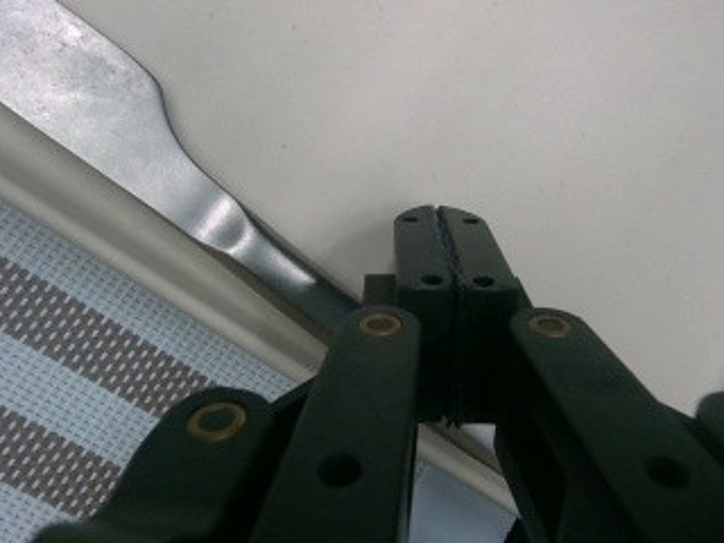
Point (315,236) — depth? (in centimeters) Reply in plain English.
Seen from the camera, point (315,236) lies at a depth of 10.4 centimeters.

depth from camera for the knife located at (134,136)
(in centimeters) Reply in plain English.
The depth of the knife located at (134,136) is 9.7 centimeters.

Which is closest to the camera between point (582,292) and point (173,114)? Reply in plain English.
Between point (582,292) and point (173,114), the lens is nearest to point (173,114).

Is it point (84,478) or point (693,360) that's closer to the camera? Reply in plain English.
Of point (693,360) and point (84,478), the one nearer the lens is point (84,478).

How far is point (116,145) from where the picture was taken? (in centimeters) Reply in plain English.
The estimated depth of point (116,145) from the camera is 9.6 centimeters.

